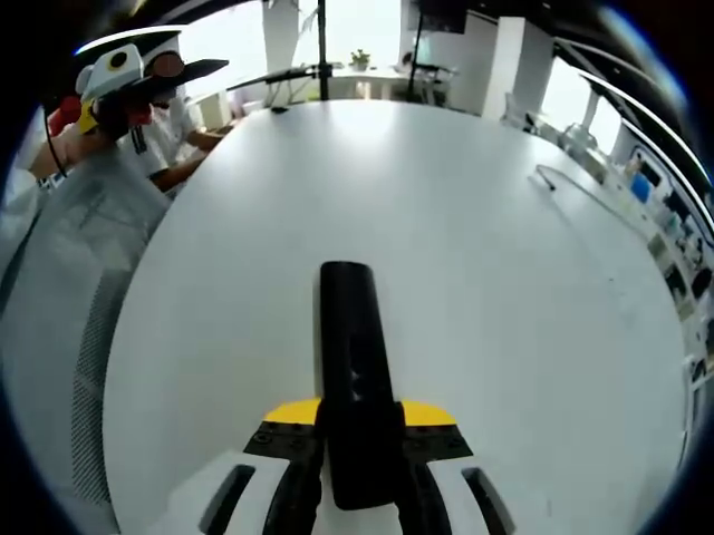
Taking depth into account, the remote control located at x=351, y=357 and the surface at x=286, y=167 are 26.5cm apart.
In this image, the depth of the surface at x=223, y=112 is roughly 250.0cm.
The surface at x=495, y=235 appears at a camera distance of 21.1cm.
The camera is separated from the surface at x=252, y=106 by 267.3cm.
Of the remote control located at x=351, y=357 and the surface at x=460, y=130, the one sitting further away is the surface at x=460, y=130.
